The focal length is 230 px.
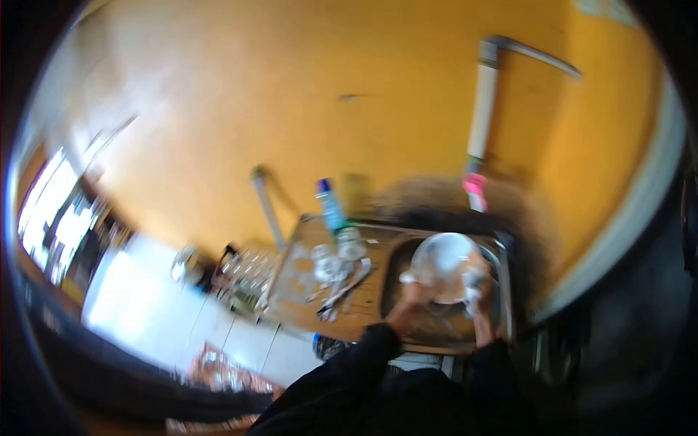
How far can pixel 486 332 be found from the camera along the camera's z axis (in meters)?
0.357

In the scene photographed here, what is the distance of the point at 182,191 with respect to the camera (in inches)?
40.39

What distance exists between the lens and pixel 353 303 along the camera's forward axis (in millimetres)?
575

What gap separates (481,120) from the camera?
0.391m

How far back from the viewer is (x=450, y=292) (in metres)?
0.463

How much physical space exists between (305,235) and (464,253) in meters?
0.515

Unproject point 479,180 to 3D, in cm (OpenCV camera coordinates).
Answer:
(26.2, -8.6, 42.3)

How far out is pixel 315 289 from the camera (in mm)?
627

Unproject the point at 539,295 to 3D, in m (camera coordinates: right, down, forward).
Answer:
(0.453, 0.186, 0.395)

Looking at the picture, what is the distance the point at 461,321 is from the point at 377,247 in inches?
14.25

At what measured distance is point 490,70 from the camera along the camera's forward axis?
30.4 cm

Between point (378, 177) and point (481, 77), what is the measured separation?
1.218 ft

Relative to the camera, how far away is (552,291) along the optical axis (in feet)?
1.166

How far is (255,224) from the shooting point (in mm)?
1125

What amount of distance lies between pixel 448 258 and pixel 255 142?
0.641 meters

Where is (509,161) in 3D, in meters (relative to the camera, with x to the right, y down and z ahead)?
(0.373, -0.144, 0.440)

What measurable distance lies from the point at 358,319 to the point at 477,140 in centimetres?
52.0
